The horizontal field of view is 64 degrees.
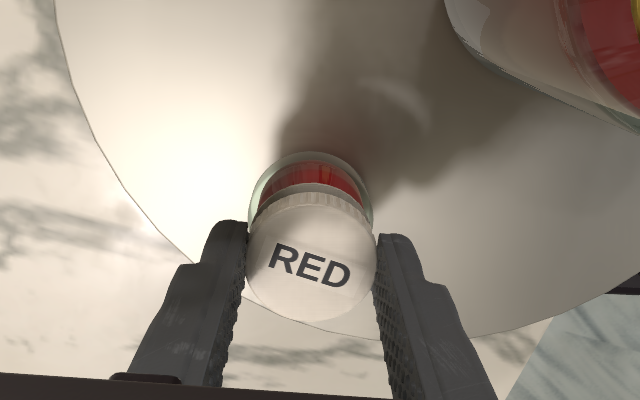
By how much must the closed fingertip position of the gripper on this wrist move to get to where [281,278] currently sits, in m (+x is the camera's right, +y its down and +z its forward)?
(-0.009, 0.007, -0.006)

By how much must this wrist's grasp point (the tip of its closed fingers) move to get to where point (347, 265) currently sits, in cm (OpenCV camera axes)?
(1.1, 0.2, -0.8)

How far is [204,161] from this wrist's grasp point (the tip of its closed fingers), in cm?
6.0

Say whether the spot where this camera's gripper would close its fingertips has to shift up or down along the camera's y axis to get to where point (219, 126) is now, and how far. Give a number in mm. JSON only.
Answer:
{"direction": "up", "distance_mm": 45}

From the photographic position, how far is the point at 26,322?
1.064ft

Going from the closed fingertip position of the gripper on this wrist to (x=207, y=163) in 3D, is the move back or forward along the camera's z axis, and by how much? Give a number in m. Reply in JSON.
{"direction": "forward", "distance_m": 0.031}

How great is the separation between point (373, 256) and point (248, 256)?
0.038m

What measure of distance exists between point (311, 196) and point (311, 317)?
1.56 inches

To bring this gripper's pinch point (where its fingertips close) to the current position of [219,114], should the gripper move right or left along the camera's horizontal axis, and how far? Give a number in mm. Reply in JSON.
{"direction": "left", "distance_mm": 34}

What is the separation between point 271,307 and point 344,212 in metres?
0.039

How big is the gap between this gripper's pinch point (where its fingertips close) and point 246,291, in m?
0.063

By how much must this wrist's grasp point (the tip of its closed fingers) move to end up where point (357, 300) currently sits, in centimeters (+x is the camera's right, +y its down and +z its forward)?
(1.5, 1.4, -0.3)

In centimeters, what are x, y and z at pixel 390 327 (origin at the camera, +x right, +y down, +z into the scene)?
(1.8, 3.2, 12.7)

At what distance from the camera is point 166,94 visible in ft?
0.603

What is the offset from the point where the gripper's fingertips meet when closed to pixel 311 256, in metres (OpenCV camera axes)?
(0.000, 0.000, -0.010)

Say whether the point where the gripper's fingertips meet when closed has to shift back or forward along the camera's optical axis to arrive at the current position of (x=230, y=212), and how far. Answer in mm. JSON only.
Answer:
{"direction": "forward", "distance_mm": 38}

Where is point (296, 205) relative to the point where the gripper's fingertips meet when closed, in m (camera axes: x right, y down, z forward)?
(-0.004, -0.016, -0.015)

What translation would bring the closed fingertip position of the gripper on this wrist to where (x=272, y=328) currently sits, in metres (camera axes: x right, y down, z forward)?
(-0.028, 0.065, 0.166)

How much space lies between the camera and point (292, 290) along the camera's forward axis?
158 millimetres

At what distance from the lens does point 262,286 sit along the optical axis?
15.7 centimetres
